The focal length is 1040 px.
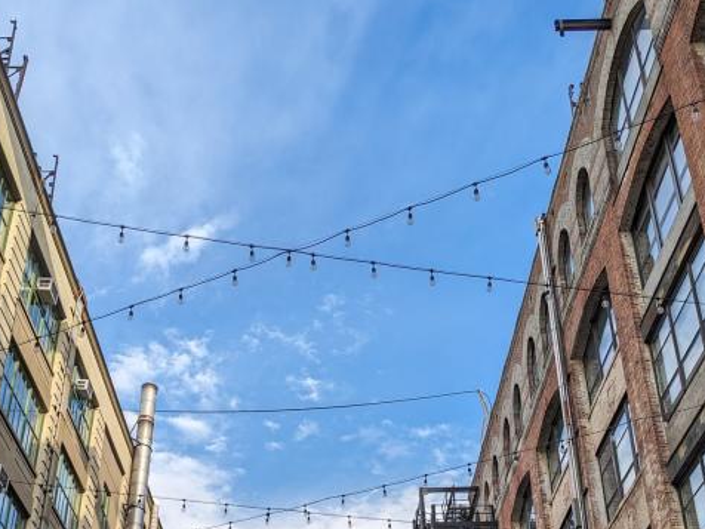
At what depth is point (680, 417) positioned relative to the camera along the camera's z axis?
20.0 metres

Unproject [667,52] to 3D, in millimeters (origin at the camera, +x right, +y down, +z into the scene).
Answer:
(6085, -4100, 20395)

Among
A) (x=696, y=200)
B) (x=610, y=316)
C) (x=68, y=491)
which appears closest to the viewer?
(x=696, y=200)

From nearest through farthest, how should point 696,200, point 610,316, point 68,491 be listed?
point 696,200
point 610,316
point 68,491

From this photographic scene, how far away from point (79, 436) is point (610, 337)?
17011 mm

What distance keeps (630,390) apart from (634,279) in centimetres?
241

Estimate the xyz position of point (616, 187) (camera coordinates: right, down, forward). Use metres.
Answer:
(6.00, -1.75, 23.92)

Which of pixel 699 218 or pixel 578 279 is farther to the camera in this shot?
pixel 578 279

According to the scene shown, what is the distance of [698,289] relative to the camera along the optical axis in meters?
19.5

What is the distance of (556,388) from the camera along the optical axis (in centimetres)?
2907

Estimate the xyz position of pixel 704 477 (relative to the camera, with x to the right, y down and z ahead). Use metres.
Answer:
(6.35, 3.85, 19.09)

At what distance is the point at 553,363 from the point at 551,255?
3.06 meters

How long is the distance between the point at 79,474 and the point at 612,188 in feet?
62.0

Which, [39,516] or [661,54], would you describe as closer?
[661,54]

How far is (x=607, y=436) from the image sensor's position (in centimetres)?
2493

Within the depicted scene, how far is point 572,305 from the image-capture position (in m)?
27.5

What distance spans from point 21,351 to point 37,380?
1.69 m

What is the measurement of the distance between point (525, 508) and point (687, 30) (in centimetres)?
1979

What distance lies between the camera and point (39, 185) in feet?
90.5

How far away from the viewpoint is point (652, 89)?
21.4m

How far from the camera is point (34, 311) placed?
28.2 metres

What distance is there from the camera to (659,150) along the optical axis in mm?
21915

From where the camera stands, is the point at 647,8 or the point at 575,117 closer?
the point at 647,8
